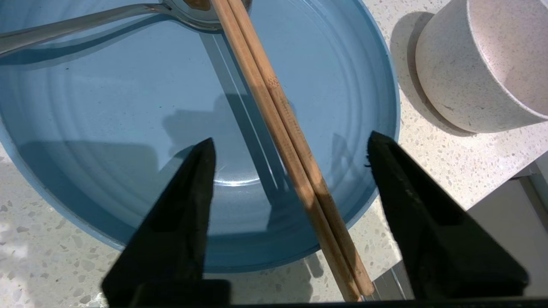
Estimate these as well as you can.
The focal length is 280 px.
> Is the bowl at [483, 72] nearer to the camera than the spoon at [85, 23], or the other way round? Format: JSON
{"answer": "spoon"}
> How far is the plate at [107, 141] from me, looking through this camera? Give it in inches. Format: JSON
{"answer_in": 5.1}
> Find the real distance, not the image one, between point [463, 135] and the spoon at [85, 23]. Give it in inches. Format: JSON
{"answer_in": 10.3}
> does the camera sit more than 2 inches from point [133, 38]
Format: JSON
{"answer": true}
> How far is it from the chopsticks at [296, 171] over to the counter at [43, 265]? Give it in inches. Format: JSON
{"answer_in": 4.3}
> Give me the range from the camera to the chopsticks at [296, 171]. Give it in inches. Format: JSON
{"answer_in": 5.0}
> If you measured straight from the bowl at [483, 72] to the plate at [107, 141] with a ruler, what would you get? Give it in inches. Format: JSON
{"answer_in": 8.5}
